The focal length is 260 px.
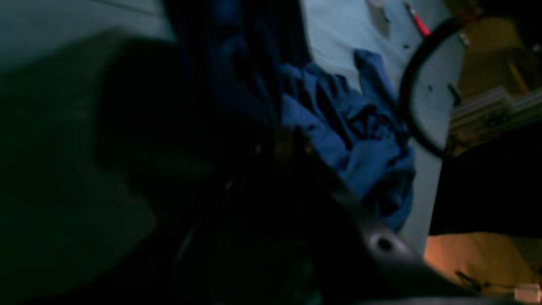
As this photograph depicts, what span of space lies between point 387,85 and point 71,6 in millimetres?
446

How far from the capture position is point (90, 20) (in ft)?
0.766

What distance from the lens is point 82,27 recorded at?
0.748 ft

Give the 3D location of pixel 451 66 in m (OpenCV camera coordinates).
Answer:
(0.516, -0.243, 0.745)

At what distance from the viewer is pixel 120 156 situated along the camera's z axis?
211 mm

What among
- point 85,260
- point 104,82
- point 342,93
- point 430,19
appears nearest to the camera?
point 85,260

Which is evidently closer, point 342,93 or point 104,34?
point 104,34

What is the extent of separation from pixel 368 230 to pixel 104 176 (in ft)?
0.662

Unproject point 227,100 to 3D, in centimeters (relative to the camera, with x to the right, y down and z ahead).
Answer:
(-4.2, -5.1, 26.2)

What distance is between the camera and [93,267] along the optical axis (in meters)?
0.178

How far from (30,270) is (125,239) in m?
0.054

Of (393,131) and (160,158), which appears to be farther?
(393,131)

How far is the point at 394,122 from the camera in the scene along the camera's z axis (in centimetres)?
44.2

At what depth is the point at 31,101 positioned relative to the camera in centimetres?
19.2

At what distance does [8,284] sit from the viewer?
15.4 centimetres

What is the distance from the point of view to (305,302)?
0.230m

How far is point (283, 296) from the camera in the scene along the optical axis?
8.85 inches

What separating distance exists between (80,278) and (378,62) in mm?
504

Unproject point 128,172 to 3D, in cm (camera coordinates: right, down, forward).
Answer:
(-11.2, 1.6, 21.0)

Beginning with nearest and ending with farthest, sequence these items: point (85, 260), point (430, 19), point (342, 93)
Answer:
point (85, 260), point (342, 93), point (430, 19)

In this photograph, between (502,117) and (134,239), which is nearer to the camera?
(134,239)

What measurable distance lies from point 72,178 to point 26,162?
1.09 inches

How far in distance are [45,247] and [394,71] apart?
58.0 cm
